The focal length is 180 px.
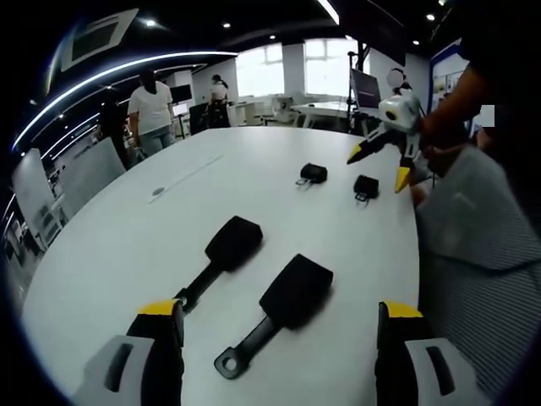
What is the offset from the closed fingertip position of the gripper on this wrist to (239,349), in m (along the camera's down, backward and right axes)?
(0.072, -0.021, -0.042)

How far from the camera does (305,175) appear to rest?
0.38 metres

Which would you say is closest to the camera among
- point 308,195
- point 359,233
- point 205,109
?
point 359,233

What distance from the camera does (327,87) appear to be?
3677mm

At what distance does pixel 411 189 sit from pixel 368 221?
0.20 meters

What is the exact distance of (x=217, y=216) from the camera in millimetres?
306

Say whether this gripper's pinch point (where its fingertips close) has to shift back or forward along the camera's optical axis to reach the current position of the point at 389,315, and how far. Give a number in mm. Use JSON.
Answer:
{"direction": "back", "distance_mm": 43}

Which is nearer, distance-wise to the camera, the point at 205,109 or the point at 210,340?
the point at 210,340

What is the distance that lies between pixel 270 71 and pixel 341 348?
585.1 centimetres

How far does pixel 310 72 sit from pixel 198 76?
4.34m

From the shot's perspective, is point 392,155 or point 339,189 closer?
point 339,189

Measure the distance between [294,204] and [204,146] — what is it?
58.0 centimetres

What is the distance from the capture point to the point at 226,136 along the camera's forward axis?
2.606 ft

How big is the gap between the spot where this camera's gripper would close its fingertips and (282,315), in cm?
5.1

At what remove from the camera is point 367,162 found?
0.46m

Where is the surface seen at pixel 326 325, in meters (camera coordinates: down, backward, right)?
(0.115, -0.159, 0.050)

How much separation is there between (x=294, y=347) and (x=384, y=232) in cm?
21.6

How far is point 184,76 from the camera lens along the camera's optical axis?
172.34 inches

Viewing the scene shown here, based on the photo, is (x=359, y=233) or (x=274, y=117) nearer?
(x=359, y=233)

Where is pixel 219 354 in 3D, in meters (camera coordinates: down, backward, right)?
(0.142, -0.135, -0.061)

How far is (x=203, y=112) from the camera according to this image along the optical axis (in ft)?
8.51

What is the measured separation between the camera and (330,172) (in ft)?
1.35

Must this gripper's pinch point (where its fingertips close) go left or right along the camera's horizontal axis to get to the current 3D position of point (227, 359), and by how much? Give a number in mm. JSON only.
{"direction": "left", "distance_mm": 53}

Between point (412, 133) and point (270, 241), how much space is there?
1.079ft

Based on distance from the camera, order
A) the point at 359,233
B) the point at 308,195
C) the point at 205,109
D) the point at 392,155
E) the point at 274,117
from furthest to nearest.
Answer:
1. the point at 274,117
2. the point at 205,109
3. the point at 392,155
4. the point at 308,195
5. the point at 359,233

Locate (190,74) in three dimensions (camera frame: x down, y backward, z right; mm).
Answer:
(-5354, -4524, -3336)

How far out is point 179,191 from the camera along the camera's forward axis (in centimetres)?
38.6
